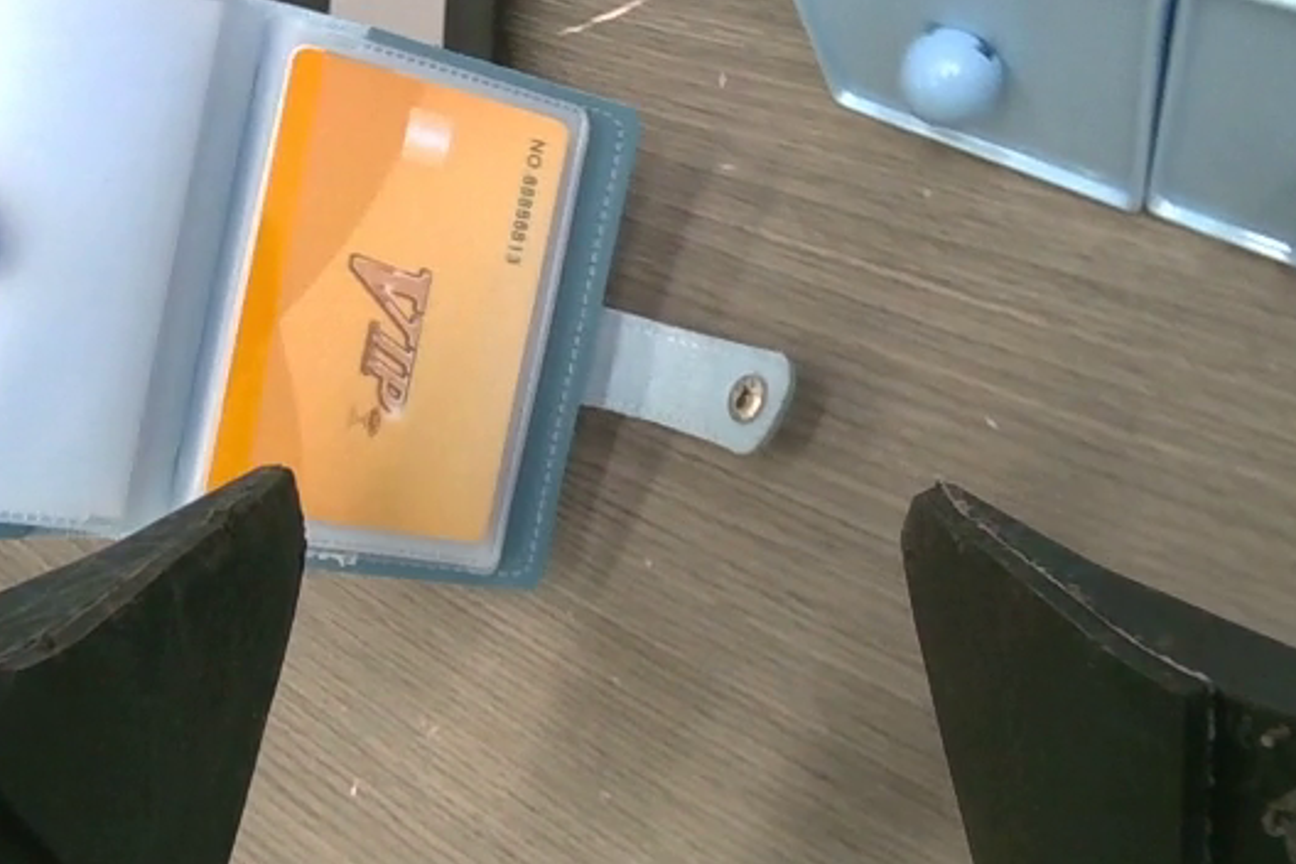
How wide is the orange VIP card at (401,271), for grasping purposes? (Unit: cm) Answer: Measured across, the orange VIP card at (401,271) comes to 6 cm.
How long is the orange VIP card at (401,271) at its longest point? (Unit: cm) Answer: Along its longest axis, the orange VIP card at (401,271) measures 9 cm.
